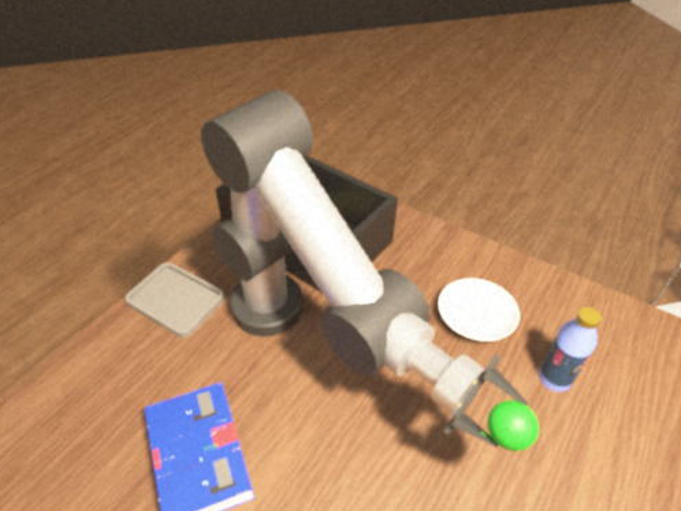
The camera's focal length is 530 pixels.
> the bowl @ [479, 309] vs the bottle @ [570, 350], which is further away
the bowl
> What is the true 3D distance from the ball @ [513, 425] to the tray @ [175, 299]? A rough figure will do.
64 centimeters
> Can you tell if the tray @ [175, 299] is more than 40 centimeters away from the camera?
yes
